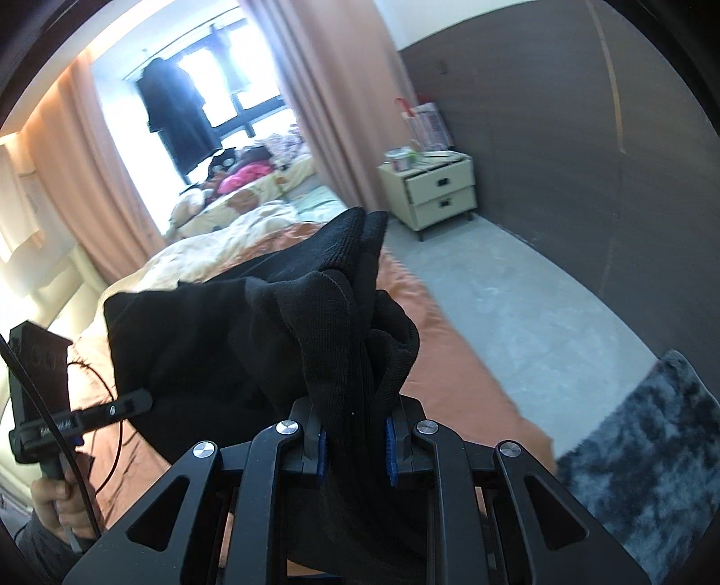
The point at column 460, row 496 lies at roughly 5 cm from the camera.
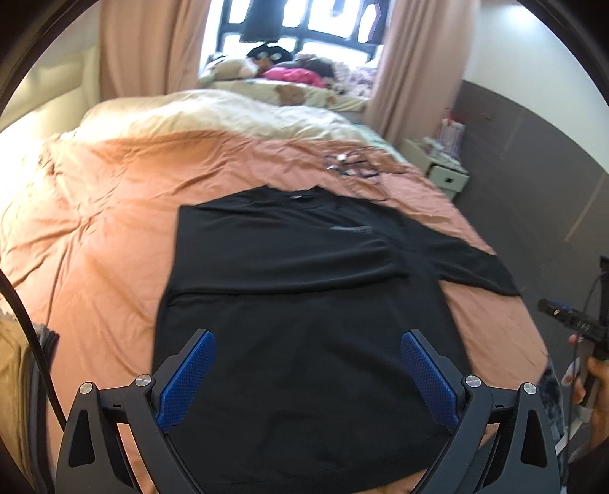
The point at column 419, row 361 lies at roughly 9 cm from the camera.
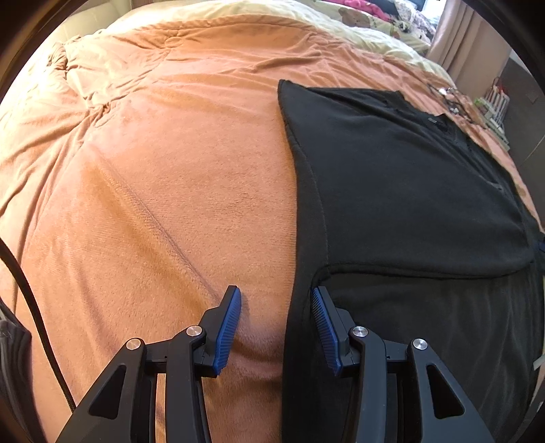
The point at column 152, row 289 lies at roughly 12 cm from the camera.
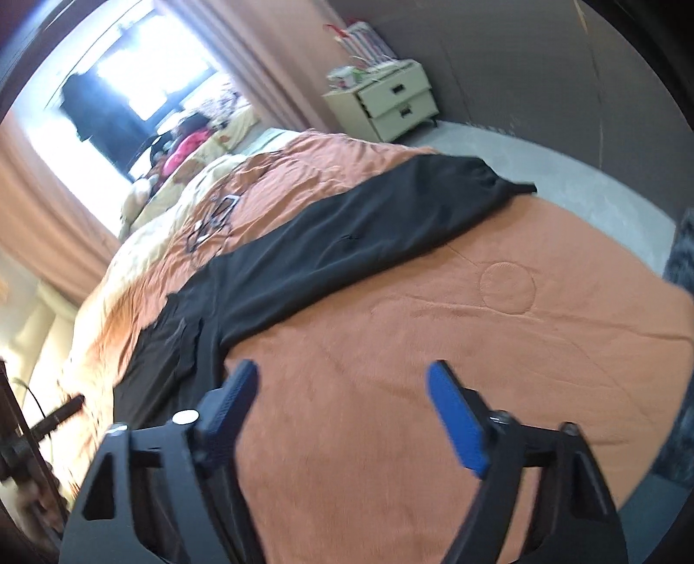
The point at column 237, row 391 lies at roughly 9 cm from the camera.
